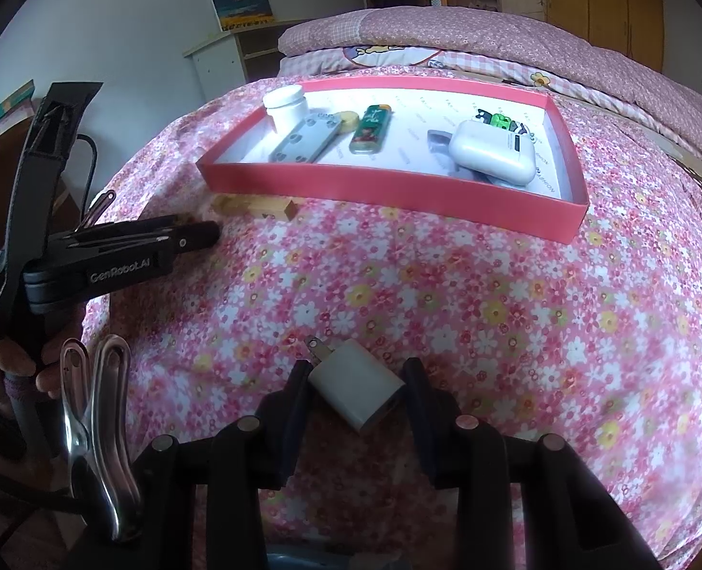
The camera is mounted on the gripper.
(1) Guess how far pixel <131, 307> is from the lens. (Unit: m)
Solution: Maybe 0.18 m.
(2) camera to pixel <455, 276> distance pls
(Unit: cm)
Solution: I'd estimate 14 cm.
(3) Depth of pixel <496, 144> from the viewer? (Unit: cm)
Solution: About 14 cm.
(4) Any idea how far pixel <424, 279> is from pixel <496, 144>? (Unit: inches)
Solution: That's roughly 4 in.
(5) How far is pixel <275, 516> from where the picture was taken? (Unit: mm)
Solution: Looks like 93 mm.
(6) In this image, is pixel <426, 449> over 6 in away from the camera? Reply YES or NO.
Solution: NO
